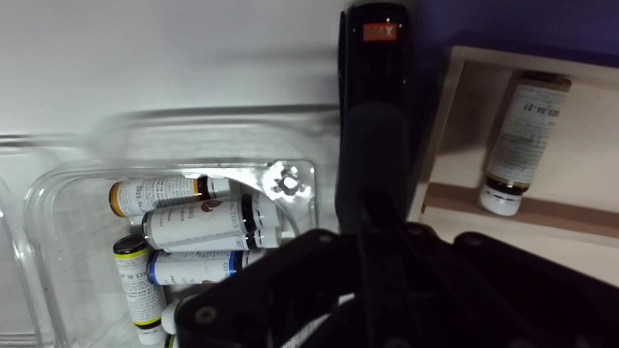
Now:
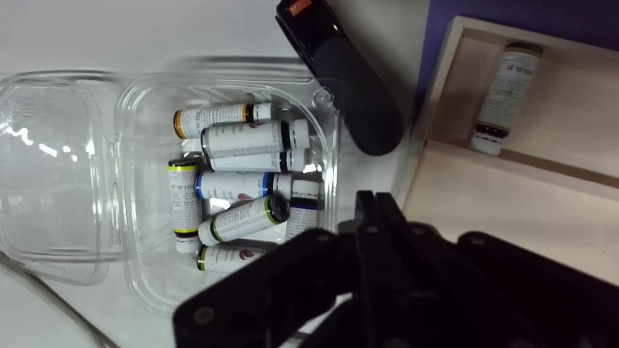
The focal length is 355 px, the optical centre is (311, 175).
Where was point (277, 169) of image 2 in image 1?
[245, 248]
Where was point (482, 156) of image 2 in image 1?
[494, 221]
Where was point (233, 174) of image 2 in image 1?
[192, 257]
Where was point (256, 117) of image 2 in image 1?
[211, 189]
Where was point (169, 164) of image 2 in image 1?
[114, 250]
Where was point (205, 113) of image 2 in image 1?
[148, 189]
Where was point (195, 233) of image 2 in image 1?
[158, 322]
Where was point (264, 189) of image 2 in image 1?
[231, 271]
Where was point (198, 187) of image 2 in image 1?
[152, 274]
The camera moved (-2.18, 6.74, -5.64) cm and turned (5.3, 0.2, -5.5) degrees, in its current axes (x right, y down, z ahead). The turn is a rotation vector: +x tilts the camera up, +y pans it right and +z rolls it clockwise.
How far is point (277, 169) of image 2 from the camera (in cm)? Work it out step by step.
Match in image 1: (245, 248)
Lens distortion: small
Without the rotation = (245, 248) rotated by (-5.3, -0.2, 5.5) degrees = (234, 276)
Parallax in y = 276 − 169 = 107 px
Pixels from centre = 276 − 175 = 101 px
Depth = (focal length × move down − pixels from centre × move ahead) ÷ parallax = (355 × 6.74 − 101 × (-5.64)) ÷ 107 = (2392.7 − (-569.64)) ÷ 107 = 2962.34 ÷ 107 = 27.7 cm
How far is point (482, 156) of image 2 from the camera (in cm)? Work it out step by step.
Match in image 1: (494, 221)
Lens distortion: small
Without the rotation = (494, 221) rotated by (-5.3, -0.2, 5.5) degrees = (489, 272)
Parallax in y = 272 − 156 = 116 px
Pixels from centre = 272 − 175 = 97 px
Depth = (focal length × move down − pixels from centre × move ahead) ÷ parallax = (355 × 6.74 − 97 × (-5.64)) ÷ 116 = (2392.7 − (-547.08)) ÷ 116 = 2939.78 ÷ 116 = 25.3 cm
